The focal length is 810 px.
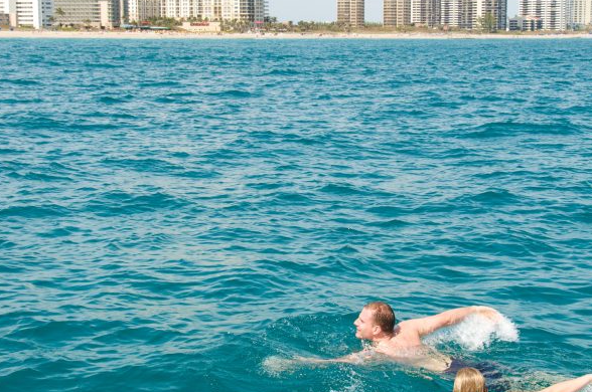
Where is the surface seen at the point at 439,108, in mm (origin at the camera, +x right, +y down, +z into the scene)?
(7819, -4803, 43856)

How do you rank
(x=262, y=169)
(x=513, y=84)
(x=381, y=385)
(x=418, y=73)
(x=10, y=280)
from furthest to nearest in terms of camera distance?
(x=418, y=73) → (x=513, y=84) → (x=262, y=169) → (x=10, y=280) → (x=381, y=385)

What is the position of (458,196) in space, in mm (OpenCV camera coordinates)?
(4554, 13, 22477)

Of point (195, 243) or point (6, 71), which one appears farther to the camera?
point (6, 71)

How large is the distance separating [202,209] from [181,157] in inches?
319

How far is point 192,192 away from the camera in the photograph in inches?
916

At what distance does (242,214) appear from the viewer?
816 inches

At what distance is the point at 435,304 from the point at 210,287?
411 centimetres

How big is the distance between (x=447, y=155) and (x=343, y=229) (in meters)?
10.9

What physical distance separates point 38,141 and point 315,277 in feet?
65.3

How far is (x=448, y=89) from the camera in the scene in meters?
56.3

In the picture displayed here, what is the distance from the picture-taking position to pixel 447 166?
26.9 metres

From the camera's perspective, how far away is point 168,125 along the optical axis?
3743 cm

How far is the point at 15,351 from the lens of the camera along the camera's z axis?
1215cm

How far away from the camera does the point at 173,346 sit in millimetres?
12320

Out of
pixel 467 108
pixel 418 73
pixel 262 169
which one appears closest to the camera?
pixel 262 169

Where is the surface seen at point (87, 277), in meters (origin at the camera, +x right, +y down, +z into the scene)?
(-3.92, 1.55, 15.52)

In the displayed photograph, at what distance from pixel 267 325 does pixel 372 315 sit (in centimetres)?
209

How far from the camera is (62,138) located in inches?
1302

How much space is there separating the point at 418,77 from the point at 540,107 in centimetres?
2657

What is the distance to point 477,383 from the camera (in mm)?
9214

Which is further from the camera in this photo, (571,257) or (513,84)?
(513,84)

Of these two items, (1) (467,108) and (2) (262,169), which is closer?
(2) (262,169)
